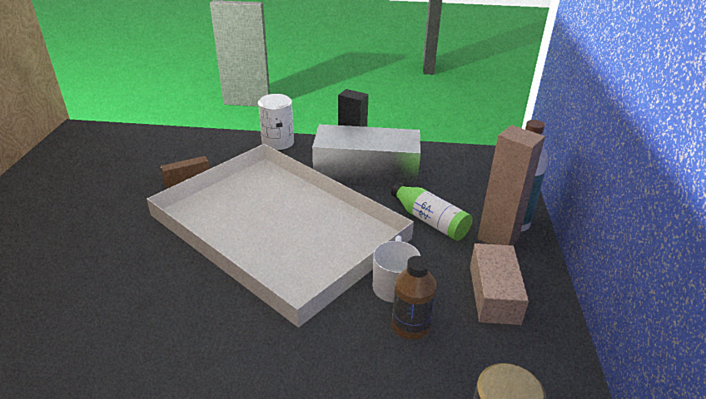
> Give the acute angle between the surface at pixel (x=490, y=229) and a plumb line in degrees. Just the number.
0
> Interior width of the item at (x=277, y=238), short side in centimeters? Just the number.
27.9
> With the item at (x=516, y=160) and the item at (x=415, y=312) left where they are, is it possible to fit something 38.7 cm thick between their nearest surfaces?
No
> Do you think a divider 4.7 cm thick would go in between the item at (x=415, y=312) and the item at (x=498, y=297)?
Yes
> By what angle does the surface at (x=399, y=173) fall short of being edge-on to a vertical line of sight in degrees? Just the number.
0
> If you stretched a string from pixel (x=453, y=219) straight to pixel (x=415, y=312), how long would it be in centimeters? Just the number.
24.6
